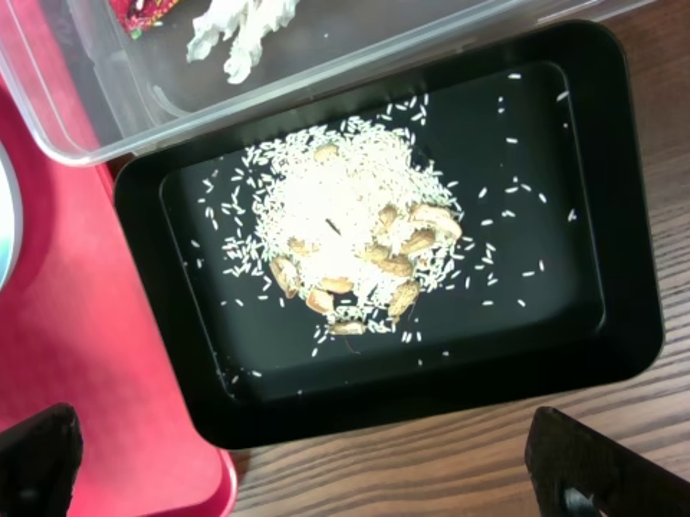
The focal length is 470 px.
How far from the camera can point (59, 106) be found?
0.627 feet

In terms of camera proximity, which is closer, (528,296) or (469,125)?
(469,125)

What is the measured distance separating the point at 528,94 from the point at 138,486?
0.372 meters

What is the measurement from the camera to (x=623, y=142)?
0.792 ft

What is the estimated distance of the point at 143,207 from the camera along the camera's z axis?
0.270 m

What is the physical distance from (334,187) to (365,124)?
4.0 cm

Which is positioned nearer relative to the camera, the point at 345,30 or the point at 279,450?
the point at 345,30

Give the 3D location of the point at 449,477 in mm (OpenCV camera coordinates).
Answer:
(70, 148, 321)

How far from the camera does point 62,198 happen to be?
29.0 cm

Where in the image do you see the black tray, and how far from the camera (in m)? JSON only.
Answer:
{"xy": [624, 216], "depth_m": 0.255}

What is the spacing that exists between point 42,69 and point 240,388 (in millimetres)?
220

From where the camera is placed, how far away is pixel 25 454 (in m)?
0.072

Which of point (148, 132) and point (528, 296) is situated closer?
point (148, 132)

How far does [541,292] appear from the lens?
0.948 feet

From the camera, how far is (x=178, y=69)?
26.6 cm

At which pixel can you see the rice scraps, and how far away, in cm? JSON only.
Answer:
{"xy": [337, 231], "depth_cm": 28.3}

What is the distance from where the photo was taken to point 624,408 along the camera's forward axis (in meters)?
0.304

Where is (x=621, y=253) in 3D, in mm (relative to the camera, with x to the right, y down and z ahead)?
(149, -3, 266)

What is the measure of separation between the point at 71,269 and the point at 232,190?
12.8cm
